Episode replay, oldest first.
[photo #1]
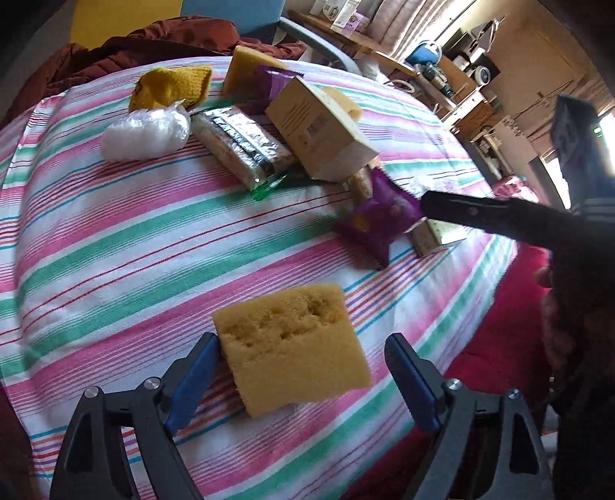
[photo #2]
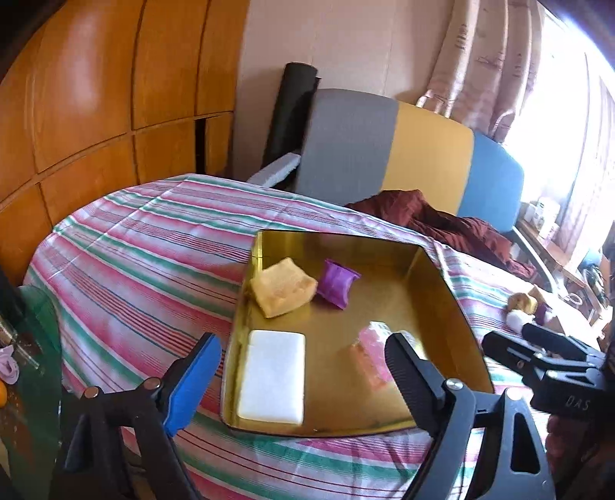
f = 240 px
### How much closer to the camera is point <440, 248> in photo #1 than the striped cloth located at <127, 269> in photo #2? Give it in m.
0.10m

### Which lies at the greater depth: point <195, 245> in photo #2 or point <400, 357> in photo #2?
Point <195, 245> in photo #2

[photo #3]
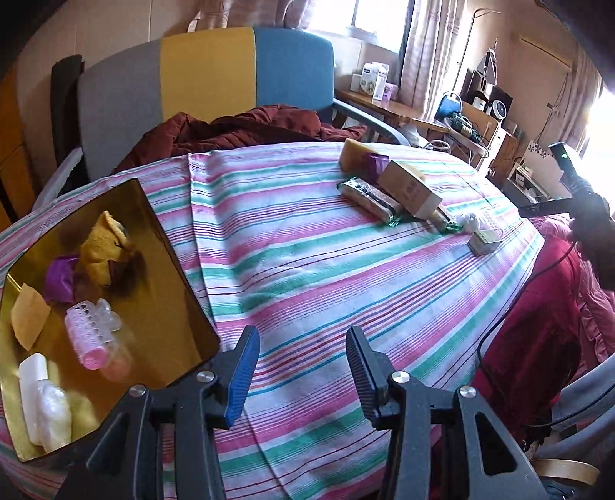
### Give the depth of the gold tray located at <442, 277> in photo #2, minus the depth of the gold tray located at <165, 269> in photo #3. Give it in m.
0.08m

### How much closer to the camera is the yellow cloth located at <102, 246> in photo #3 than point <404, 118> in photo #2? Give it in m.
0.63m

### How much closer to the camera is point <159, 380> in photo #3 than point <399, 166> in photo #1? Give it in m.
0.12m

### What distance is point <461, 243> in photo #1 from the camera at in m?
About 0.28m

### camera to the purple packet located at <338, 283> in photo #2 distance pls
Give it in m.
About 0.31m

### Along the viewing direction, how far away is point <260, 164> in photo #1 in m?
About 0.16m

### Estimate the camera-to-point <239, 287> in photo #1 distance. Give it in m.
About 0.14m

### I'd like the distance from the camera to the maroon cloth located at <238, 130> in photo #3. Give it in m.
About 0.50m

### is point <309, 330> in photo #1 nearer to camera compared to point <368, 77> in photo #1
Yes

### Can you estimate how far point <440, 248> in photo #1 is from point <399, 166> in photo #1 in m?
About 0.14m

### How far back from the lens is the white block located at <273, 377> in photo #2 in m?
About 0.21m

